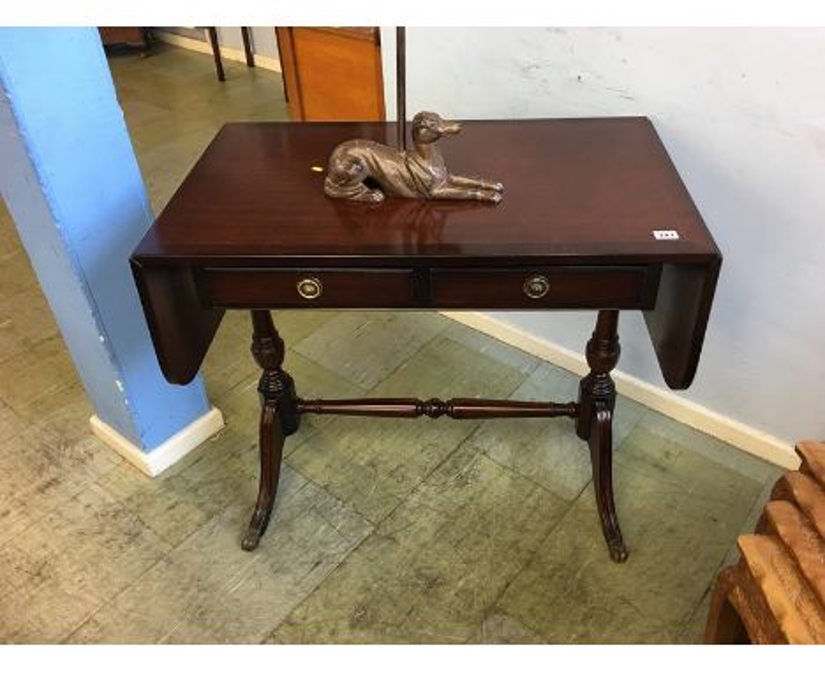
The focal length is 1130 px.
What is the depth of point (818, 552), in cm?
165.2
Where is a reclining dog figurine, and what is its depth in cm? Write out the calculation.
Location: (404, 170)
Endpoints: (328, 168), (503, 187)
Size in the image = sqrt((503 - 328)**2 + (187 - 168)**2) = 176 px
True size ~ 28.5 cm
Distance = focal length * true size / size in the image = 1130 * 28.5 / 176 = 183.0 cm
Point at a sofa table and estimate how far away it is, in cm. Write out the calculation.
Location: (432, 261)
Endpoints: (131, 261), (718, 261)
Size in the image = 718 - 131 = 587 px
True size ~ 94.4 cm
Distance = focal length * true size / size in the image = 1130 * 94.4 / 587 = 181.7 cm
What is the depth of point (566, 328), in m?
2.64
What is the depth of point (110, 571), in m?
2.22
